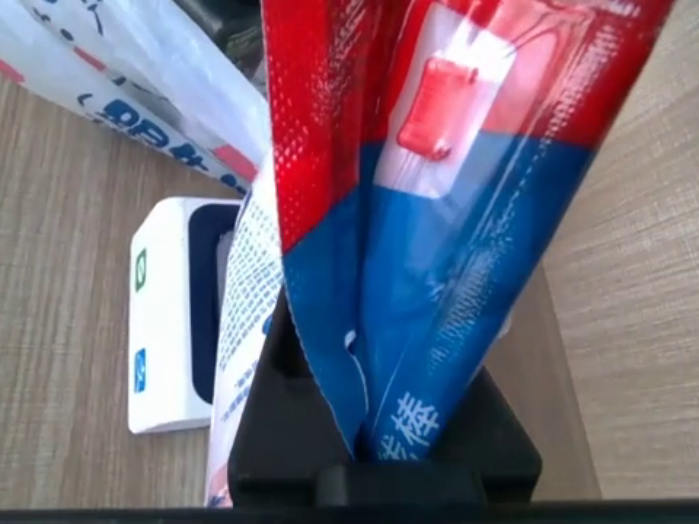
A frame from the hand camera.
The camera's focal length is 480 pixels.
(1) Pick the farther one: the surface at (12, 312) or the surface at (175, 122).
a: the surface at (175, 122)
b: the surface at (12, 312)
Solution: a: the surface at (175, 122)
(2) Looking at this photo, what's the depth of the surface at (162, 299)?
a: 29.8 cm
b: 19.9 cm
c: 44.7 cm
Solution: b: 19.9 cm
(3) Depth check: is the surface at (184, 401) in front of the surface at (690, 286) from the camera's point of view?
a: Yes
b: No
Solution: a: Yes
